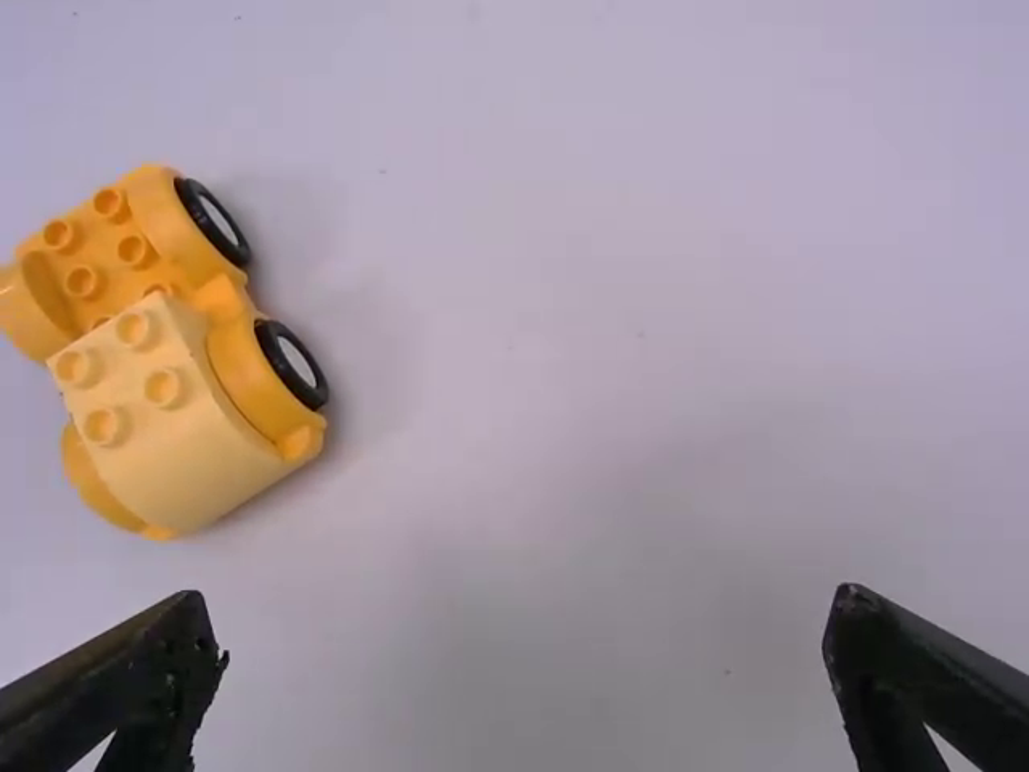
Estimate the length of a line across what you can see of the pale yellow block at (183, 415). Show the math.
Actual span ~ 5.2 cm
Edge pixels: (119, 316), (240, 502)
Span in the image = sqrt((240 - 119)**2 + (502 - 316)**2) = 222 px
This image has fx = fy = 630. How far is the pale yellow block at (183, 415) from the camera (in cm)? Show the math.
Distance from the camera = focal length * actual span / span in the image = 630 * 5.2 / 222 = 14.8 cm
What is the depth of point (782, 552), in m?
0.161
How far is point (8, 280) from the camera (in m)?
0.158
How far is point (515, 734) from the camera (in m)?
0.160
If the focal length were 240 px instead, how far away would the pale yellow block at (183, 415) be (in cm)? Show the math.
Distance from the camera = focal length * actual span / span in the image = 240 * 5.2 / 222 = 5.6 cm
